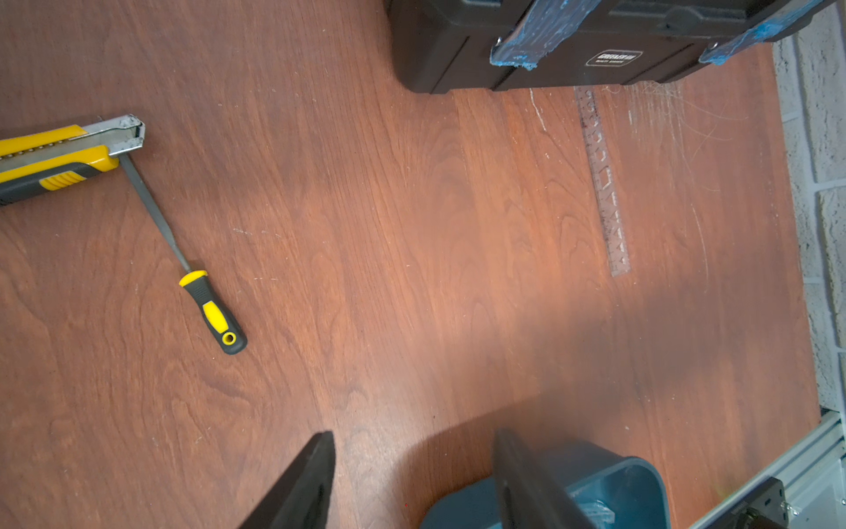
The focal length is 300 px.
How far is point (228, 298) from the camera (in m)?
0.228
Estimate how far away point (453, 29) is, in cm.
18.8
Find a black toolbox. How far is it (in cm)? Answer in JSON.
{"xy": [632, 41], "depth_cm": 25.8}
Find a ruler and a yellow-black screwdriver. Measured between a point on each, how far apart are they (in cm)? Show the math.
Ruler: at (586, 100), depth ≈ 34.5 cm
Yellow-black screwdriver: at (221, 322), depth ≈ 21.2 cm
Gap in the image plane ≈ 40.2 cm
Depth gap = 34.5 - 21.2 = 13.3 cm
Total distance = √(gap in the image plane² + depth gap²) = √(40.2² + 13.3²) = 42.3 cm
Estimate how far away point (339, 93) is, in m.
0.258
